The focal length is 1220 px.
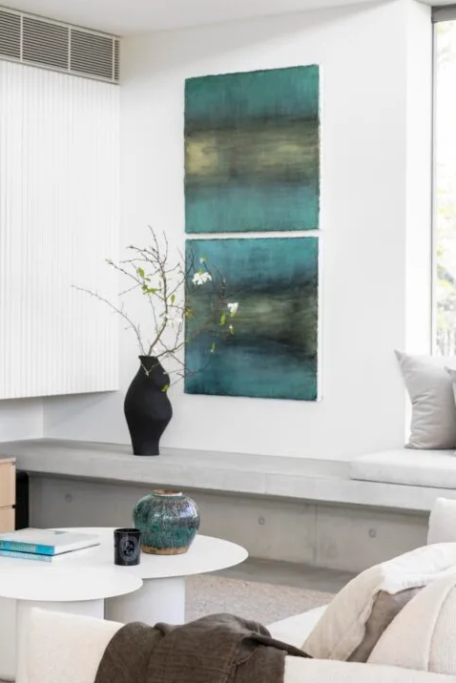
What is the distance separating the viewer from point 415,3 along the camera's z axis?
20.2ft

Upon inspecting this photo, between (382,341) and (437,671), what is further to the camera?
(382,341)

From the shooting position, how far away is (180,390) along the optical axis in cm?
684

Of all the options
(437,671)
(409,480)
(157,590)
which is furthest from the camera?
(409,480)

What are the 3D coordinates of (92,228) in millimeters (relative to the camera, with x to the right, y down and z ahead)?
(-775, -645, 6938)

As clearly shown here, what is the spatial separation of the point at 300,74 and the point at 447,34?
79 centimetres

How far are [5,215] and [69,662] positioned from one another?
4.43 meters

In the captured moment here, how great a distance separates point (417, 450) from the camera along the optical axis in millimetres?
5847

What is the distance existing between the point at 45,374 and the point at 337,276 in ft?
5.59

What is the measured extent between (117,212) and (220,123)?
0.87 m

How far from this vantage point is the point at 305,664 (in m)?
2.11

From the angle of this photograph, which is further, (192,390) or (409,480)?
(192,390)

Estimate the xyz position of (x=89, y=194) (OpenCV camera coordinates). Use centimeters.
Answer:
(-79, -84, 692)

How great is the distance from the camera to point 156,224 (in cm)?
694

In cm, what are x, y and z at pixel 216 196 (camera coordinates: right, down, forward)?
(-7, -79, 667)

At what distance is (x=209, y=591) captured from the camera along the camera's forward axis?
5365 millimetres

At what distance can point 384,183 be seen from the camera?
243 inches

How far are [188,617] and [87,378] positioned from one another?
2.34 meters

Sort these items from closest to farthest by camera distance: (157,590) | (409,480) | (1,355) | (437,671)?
1. (437,671)
2. (157,590)
3. (409,480)
4. (1,355)

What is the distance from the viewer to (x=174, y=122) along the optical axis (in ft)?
22.5

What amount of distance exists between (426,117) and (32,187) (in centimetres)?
213

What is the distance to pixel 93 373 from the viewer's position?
22.9 feet
